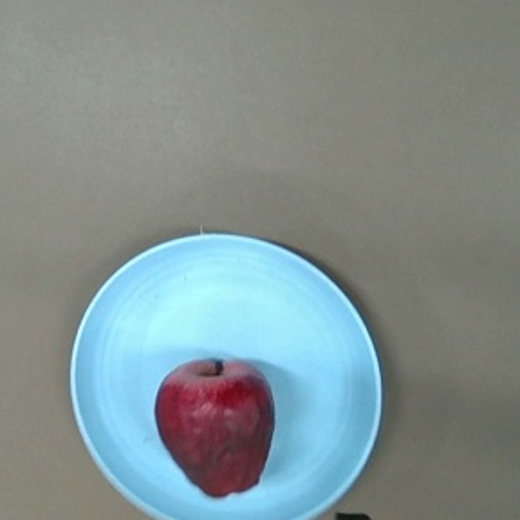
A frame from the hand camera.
would the dark red apple be more than 17 cm across
A: No
B: Yes
A
